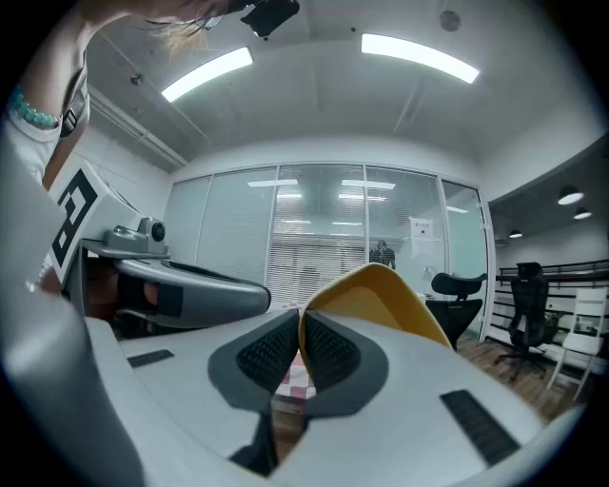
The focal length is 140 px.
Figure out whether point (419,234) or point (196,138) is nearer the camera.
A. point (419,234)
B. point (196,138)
A.

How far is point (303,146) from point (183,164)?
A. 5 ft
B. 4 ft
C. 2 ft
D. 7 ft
D.

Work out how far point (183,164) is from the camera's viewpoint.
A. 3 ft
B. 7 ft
B.

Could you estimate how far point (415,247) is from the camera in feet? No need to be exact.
4 ft.

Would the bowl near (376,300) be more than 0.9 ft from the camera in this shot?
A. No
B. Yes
A.

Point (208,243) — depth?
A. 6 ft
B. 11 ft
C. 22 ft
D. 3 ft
A.

